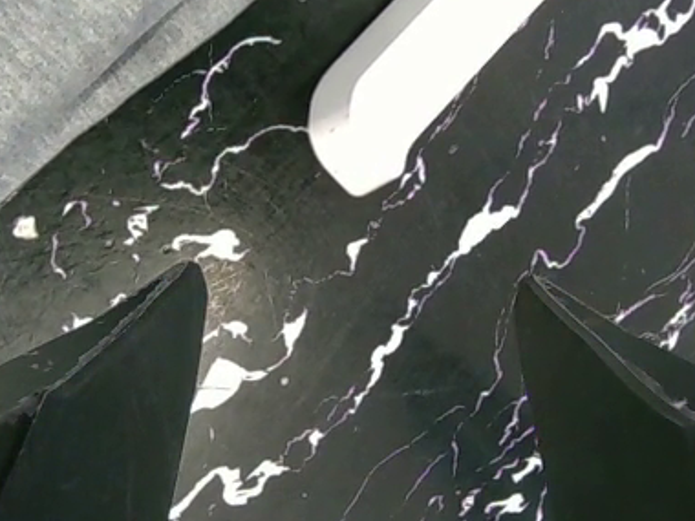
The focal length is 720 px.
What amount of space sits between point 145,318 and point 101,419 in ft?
0.077

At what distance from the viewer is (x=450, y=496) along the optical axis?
12.10 inches

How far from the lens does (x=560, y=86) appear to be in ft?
0.852

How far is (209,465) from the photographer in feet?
0.819

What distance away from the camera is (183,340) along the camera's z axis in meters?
0.135

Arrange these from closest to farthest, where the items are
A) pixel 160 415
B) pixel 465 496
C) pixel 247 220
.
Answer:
1. pixel 160 415
2. pixel 247 220
3. pixel 465 496

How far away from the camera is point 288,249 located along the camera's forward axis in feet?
0.768

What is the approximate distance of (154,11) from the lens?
0.162m

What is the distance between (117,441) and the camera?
102 millimetres

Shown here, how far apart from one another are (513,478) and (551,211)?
122 mm

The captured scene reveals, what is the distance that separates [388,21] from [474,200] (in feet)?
0.255

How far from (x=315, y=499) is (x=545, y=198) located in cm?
14.4

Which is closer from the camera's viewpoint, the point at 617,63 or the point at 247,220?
the point at 247,220

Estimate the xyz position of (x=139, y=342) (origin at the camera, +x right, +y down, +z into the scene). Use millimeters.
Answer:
(-31, 12, 110)

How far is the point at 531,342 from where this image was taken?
0.137 m

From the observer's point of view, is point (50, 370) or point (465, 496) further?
point (465, 496)

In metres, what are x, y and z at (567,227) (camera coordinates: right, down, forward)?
(0.088, -0.013, 0.285)

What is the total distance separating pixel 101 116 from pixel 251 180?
5.1cm

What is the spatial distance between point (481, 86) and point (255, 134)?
0.274ft

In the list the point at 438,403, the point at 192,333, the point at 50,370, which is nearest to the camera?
the point at 50,370

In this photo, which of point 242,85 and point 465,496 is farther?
point 465,496

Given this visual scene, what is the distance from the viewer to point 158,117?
0.661 ft

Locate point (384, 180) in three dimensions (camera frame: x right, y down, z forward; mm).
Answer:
(11, -24, 209)
